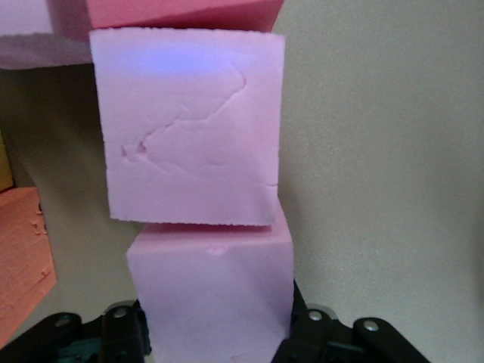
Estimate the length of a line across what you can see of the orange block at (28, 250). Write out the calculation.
Real size ≈ 6.6 cm
Edges: (28, 187), (28, 314)
Size in pixels = 314 − 187 = 127 px
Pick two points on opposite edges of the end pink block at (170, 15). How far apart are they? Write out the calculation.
Real size ≈ 5.8 cm
Edges: (90, 15), (277, 15)
Size in pixels = 277 − 90 = 187 px
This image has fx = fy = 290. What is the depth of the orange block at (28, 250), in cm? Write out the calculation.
Distance from the camera = focal length × real size ÷ size in pixels = 290 × 6.6 ÷ 127 = 15.1 cm
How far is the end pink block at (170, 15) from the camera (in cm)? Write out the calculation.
Distance from the camera = focal length × real size ÷ size in pixels = 290 × 5.8 ÷ 187 = 9.0 cm
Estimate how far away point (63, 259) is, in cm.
17.3
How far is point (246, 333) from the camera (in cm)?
11.7
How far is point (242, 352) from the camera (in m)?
0.120
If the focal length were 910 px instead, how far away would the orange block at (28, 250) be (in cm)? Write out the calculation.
Distance from the camera = focal length × real size ÷ size in pixels = 910 × 6.6 ÷ 127 = 47.3 cm
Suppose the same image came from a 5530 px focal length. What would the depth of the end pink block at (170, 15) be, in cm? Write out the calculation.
Distance from the camera = focal length × real size ÷ size in pixels = 5530 × 5.8 ÷ 187 = 171.5 cm
